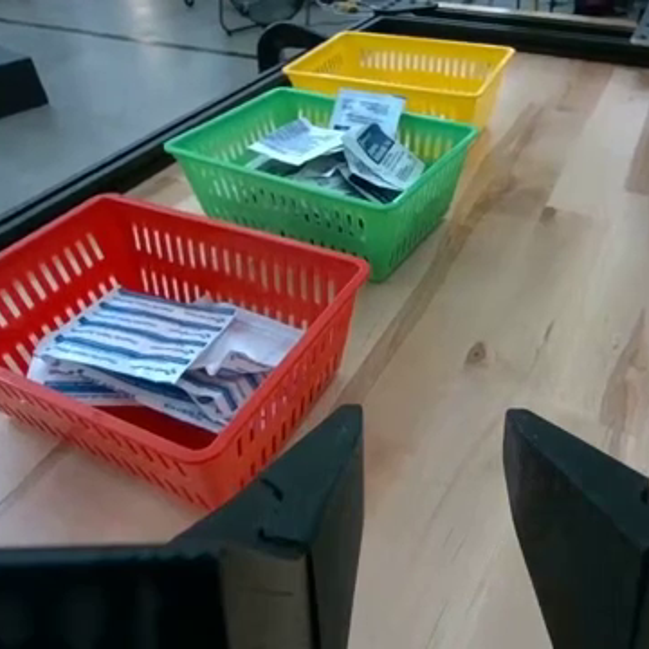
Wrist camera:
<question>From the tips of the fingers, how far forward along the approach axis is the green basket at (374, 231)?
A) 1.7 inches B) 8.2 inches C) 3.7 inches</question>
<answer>B</answer>
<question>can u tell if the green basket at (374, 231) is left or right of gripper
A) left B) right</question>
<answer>A</answer>
